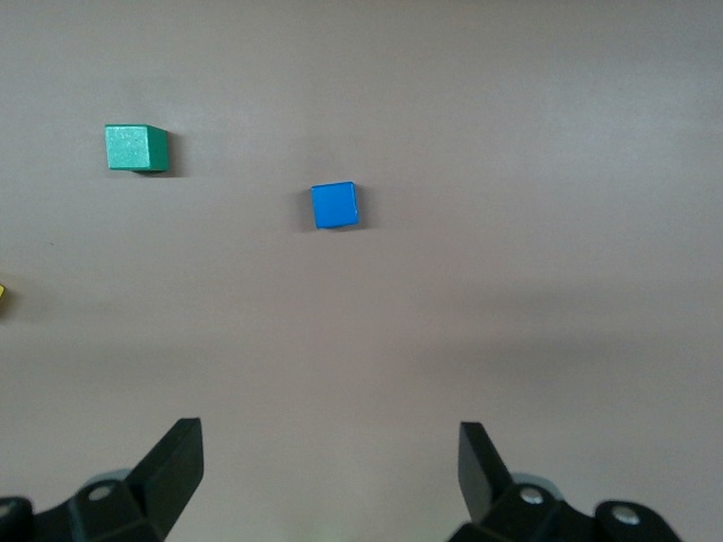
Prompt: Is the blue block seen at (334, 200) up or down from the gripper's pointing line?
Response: up

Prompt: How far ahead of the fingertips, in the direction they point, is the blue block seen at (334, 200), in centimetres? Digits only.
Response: 36.5

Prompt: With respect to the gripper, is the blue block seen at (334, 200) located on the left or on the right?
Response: left

